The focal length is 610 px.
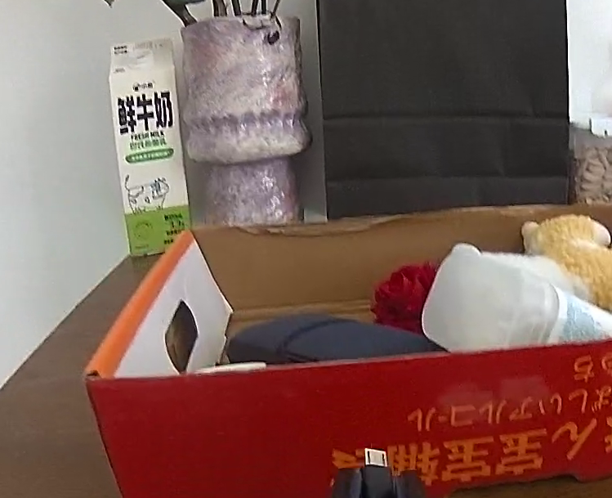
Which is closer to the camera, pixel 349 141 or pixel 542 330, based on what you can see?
pixel 542 330

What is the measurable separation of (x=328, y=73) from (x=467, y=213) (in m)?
0.251

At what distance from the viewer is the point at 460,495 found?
23.3 centimetres

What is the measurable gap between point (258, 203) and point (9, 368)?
1.634 ft

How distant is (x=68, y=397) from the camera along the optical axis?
36.2 cm

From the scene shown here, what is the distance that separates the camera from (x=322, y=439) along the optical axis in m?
0.219

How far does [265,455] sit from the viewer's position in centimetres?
22.1

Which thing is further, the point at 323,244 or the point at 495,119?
the point at 495,119

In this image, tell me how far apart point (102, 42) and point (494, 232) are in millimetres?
549

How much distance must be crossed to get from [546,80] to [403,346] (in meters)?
0.419

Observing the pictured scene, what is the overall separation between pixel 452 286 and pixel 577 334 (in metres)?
0.060

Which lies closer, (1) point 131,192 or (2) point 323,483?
(2) point 323,483

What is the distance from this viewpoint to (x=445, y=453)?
222 millimetres

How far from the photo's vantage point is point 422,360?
0.682 ft

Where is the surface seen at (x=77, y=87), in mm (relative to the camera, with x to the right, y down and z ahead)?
(-296, -213, 731)

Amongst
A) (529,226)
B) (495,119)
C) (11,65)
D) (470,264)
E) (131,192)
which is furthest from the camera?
(11,65)

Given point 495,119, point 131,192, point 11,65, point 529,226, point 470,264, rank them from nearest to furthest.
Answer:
point 470,264 → point 529,226 → point 495,119 → point 131,192 → point 11,65

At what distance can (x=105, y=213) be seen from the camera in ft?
2.538

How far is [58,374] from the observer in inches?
15.63

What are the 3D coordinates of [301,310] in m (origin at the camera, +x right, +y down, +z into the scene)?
(-0.003, 0.045, 0.451)

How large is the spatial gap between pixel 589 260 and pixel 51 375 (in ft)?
1.191

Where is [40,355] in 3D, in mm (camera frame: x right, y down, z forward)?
(-205, 75, 432)

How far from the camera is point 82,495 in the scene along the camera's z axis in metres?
0.261
